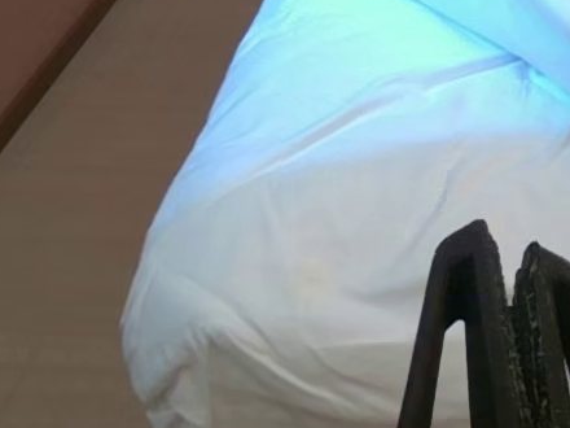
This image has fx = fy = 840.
Find how much deeper point (144, 26) is than point (394, 83) in this image. -> That's about 136.2 cm.
How long would a straight line from point (184, 23) to point (406, 166) be? -> Somewhere around 150.8 cm.
How far back from the lens is point (406, 166)? -> That's 51.1 cm.
Note to self: check how much farther point (226, 17) is from the camera than point (14, 388). -> 77.6 cm behind.
So how much further back is point (184, 23) than point (232, 416), then? -> It's 144.7 cm deeper.
What's the spatial distance between point (14, 388) and point (394, 83)? -> Close to 79.8 cm.
Give an estimate of the distance between point (232, 416) and point (144, 26). -> ~156.1 cm
